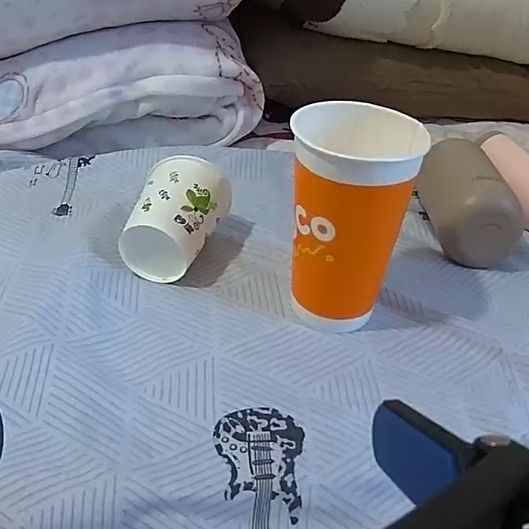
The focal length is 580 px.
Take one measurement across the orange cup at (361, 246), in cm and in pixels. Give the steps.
True size ≈ 14.6 cm
Endpoints: (360, 102), (362, 325)
Apparent size = √((362 - 360)² + (325 - 102)²) = 223 px
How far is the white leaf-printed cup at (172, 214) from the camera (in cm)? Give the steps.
True size ≈ 9.9 cm
Endpoints: (132, 270), (210, 163)
Apparent size = √((210 - 132)² + (270 - 163)²) = 132 px
Distance from the camera = focal length × true size / apparent size = 580 × 9.9 / 132 = 43.5 cm
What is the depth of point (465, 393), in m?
0.33
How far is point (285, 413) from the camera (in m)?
0.32
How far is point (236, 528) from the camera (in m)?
0.26
